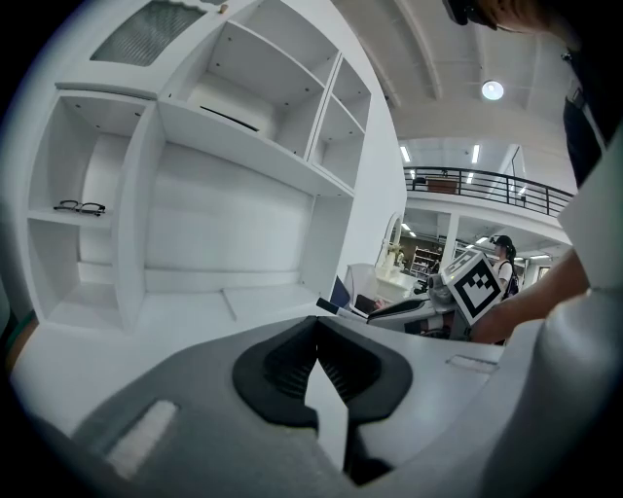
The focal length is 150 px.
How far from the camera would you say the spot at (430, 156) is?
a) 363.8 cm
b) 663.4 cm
a
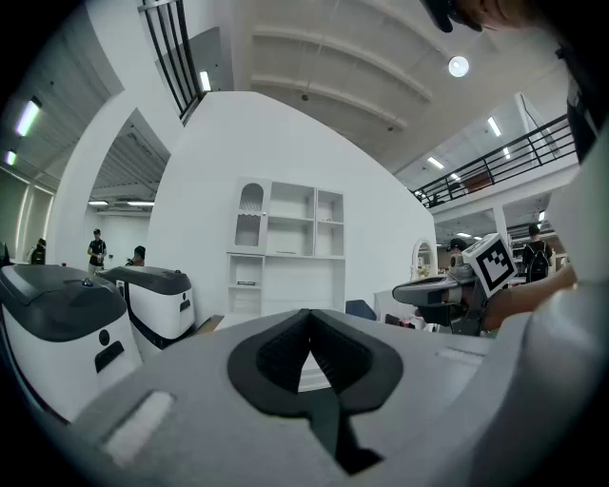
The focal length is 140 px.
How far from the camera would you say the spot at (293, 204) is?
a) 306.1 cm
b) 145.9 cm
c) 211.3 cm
b
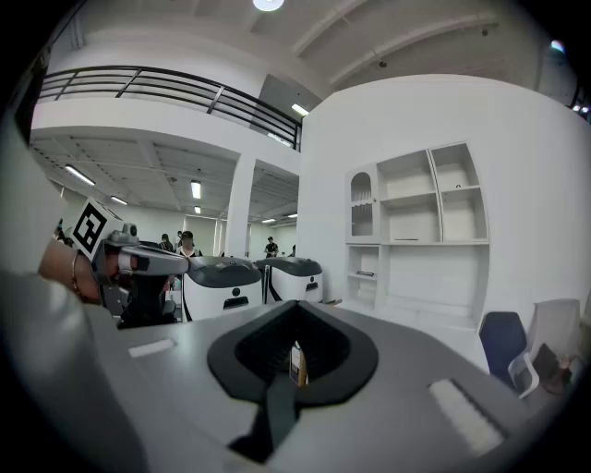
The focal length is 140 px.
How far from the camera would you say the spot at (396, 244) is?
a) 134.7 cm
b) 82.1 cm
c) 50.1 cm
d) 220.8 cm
b
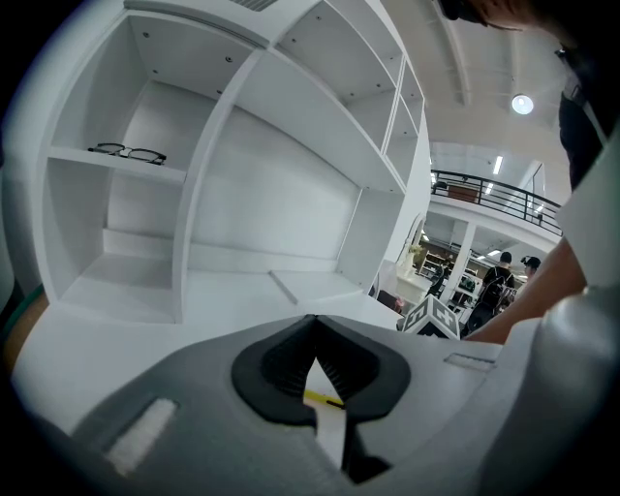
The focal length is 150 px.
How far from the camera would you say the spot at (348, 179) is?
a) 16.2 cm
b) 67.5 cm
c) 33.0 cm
b
